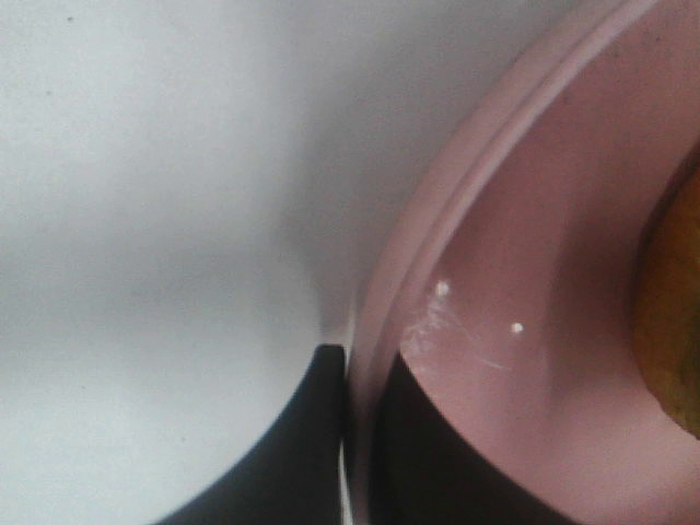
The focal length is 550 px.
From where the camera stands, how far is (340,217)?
0.124 m

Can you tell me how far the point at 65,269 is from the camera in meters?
0.111

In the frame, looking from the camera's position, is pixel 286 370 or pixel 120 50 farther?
pixel 286 370

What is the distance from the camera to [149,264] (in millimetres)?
116

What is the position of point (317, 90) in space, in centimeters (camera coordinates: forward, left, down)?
(11.3, 0.7, -3.1)

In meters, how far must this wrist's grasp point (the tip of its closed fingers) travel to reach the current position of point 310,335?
0.018

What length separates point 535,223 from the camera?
116mm

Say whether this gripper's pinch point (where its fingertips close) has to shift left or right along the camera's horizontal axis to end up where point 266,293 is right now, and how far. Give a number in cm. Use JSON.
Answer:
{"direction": "left", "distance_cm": 2.0}

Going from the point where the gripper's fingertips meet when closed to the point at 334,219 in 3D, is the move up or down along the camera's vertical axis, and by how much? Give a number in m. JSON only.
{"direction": "up", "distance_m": 0.036}

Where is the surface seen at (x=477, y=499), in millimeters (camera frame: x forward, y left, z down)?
(65, -15, 30)

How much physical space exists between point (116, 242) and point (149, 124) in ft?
0.083

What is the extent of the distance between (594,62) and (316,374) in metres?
0.078

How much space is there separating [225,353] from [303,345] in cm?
1.9

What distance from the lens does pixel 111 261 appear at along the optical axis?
4.46 inches

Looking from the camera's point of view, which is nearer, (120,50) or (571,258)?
(120,50)

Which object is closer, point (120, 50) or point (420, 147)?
point (120, 50)

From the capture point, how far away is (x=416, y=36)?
114mm

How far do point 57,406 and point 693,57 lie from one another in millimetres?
150

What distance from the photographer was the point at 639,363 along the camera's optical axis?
13.3cm

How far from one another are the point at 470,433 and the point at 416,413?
5.1cm

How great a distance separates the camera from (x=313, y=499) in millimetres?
64

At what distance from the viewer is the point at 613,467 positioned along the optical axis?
0.490 ft

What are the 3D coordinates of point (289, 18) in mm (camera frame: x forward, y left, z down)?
(106, 12, -43)

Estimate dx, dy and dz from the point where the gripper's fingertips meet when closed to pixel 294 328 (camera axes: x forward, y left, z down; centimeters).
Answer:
(1.1, 1.4, -1.0)

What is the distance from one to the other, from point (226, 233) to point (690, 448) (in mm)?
144
